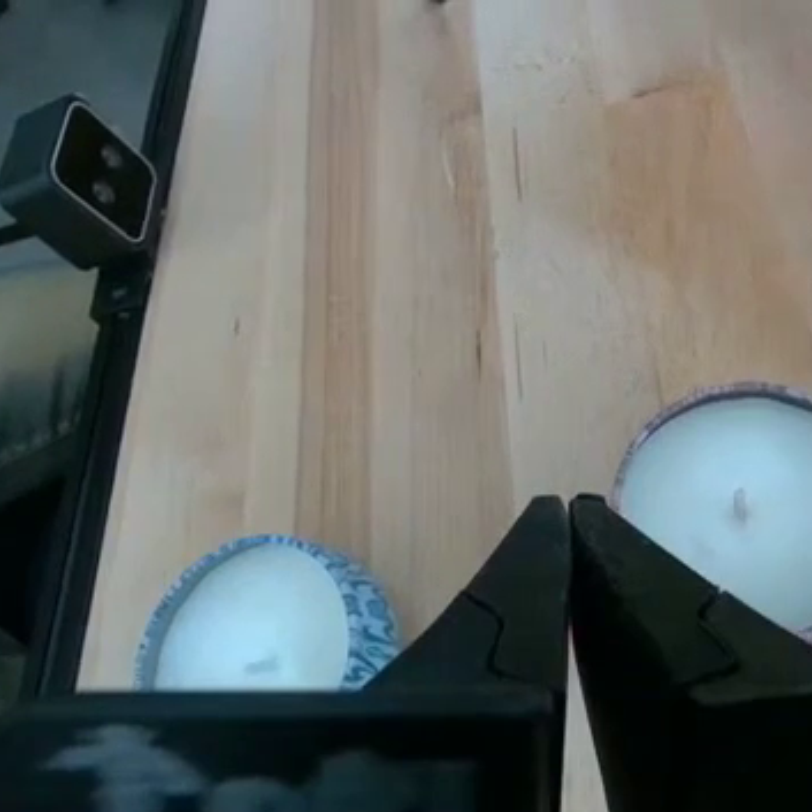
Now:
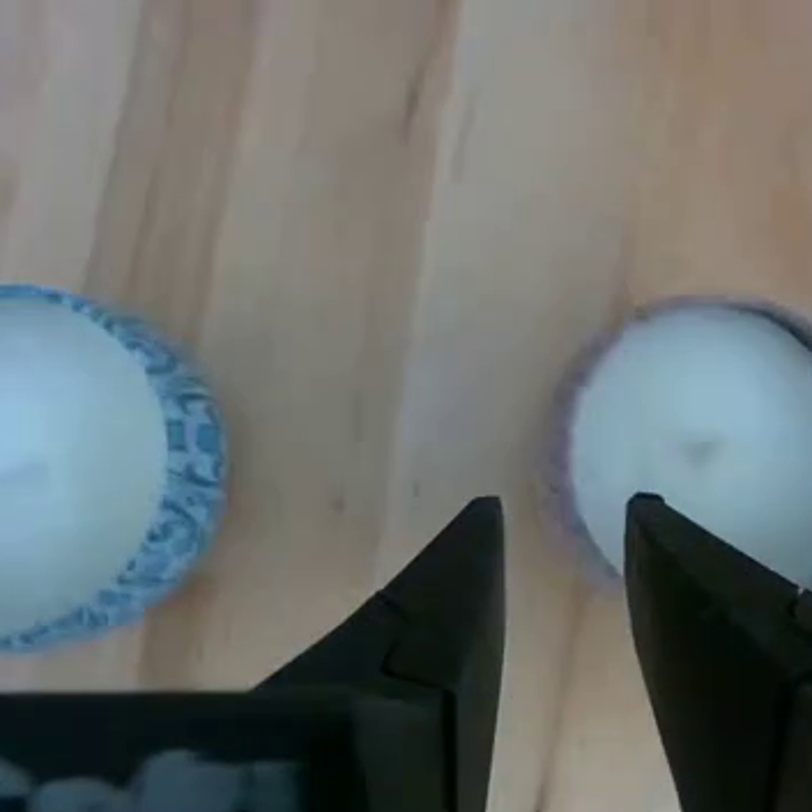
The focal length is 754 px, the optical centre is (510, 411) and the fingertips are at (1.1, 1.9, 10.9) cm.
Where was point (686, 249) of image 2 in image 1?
[701, 376]
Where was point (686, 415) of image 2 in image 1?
[715, 488]
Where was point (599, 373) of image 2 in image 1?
[630, 472]
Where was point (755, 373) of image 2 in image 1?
[769, 441]
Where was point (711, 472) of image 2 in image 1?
[751, 532]
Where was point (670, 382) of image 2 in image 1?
[694, 468]
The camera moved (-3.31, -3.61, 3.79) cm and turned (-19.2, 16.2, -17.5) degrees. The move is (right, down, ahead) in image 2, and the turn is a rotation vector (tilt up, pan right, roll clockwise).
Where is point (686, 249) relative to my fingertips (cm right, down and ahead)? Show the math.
Match in image 1: (701, 376)
Lens distortion: small
With the camera's turn undone = (701, 376) rotated by (19.2, -16.2, 17.5) degrees = (532, 147)
Parallax in x = 532 - 686 = -154 px
Pixels from centre = 532 - 510 = 22 px
Depth = (focal length × move right - pixels from centre × move ahead) / parallax = (754 × (-3.31) - 22 × 3.79) / (-154) = (-2495.74 - 83.38) / (-154) = -2579.12 / (-154) = 16.7 cm
Right of the camera = (x - centre x) × depth / focal length = (686 - 510) × 16.7 / 754 = 3.9 cm
Down from the camera = (y - centre y) × depth / focal length = (249 - 411) × 16.7 / 754 = -3.6 cm
From the fingertips = (right, down, depth) - fingertips = (3.9, -3.6, 16.7) - (1.1, 1.9, 10.9) = (2.8, -5.5, 5.8) cm
Between the fingers? no
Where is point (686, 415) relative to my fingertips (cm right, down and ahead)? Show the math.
Match in image 1: (715, 488)
Lens distortion: small
With the camera's turn undone = (715, 488) rotated by (19.2, -16.2, 17.5) degrees = (506, 261)
Parallax in x = 506 - 686 = -180 px
Pixels from centre = 506 - 510 = -4 px
Depth = (focal length × move right - pixels from centre × move ahead) / parallax = (754 × (-3.31) - (-4) × 3.79) / (-180) = (-2495.74 - (-15.16)) / (-180) = -2480.58 / (-180) = 13.8 cm
Right of the camera = (x - centre x) × depth / focal length = (686 - 510) × 13.8 / 754 = 3.2 cm
Down from the camera = (y - centre y) × depth / focal length = (415 - 411) × 13.8 / 754 = 0.1 cm
From the fingertips = (right, down, depth) - fingertips = (3.2, 0.1, 13.8) - (1.1, 1.9, 10.9) = (2.1, -1.8, 2.9) cm
Between the fingers? no
